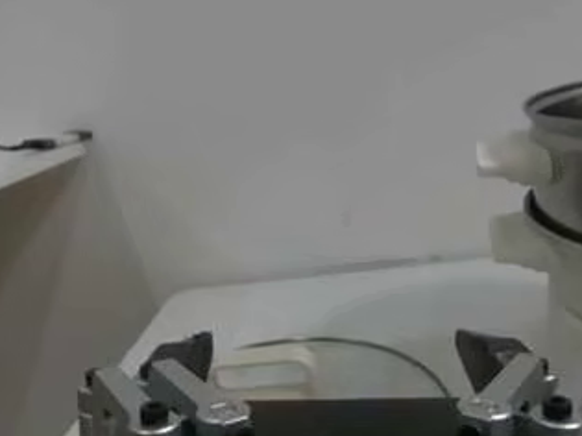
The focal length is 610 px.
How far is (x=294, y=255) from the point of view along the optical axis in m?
0.777

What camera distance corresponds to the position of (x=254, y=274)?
0.790m

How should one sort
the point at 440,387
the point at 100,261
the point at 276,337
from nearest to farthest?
1. the point at 440,387
2. the point at 276,337
3. the point at 100,261

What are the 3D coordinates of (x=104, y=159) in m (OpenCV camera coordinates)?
(-0.236, -0.074, 0.773)

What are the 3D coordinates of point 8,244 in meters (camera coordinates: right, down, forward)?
(-0.378, 0.035, 0.820)

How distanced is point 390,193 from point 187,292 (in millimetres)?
285

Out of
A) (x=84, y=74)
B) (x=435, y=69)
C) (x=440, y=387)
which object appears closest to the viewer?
(x=440, y=387)

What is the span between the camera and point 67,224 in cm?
80.2

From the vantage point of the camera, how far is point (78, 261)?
0.814 m

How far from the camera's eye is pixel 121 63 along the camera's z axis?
73.6 cm

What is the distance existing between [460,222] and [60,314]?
548 millimetres

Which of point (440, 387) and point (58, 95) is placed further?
point (58, 95)

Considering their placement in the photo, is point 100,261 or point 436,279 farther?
point 100,261

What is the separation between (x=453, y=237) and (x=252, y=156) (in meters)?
0.267

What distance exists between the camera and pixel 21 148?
0.717 meters

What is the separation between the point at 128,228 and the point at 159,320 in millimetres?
147

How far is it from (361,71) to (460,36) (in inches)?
4.68

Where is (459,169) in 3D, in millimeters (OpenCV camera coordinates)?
(201, -59, 720)

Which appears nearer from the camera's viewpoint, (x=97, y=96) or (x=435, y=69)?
(x=435, y=69)

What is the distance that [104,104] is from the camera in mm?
753

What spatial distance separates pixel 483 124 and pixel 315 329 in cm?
30.9

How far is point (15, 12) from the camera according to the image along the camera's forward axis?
73.7cm

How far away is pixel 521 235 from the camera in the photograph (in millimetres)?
403
